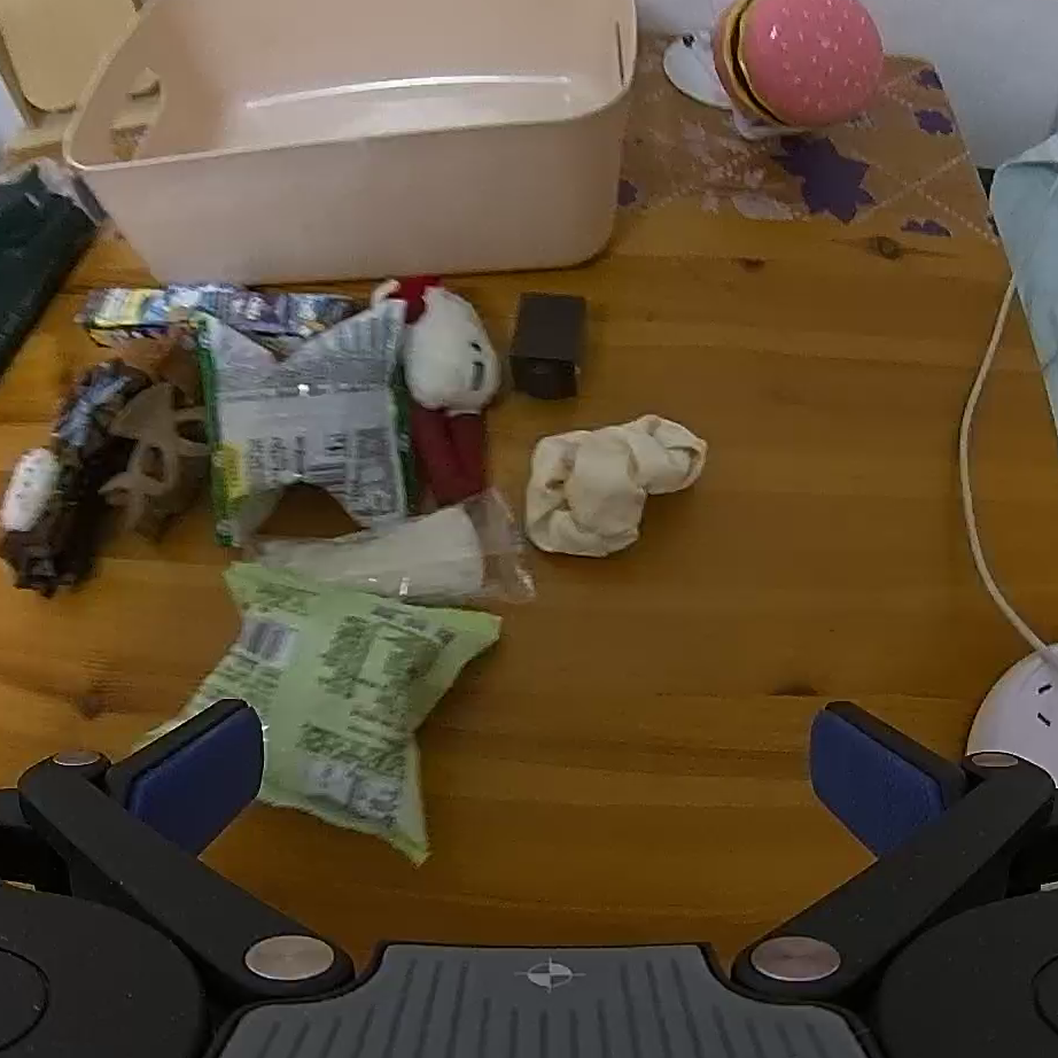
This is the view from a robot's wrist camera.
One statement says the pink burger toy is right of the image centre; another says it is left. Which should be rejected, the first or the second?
the second

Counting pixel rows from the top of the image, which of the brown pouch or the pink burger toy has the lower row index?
the pink burger toy

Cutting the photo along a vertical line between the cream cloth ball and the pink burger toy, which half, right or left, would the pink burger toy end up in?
right

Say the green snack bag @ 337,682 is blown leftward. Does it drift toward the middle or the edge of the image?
the edge

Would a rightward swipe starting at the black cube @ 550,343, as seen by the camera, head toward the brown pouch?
no

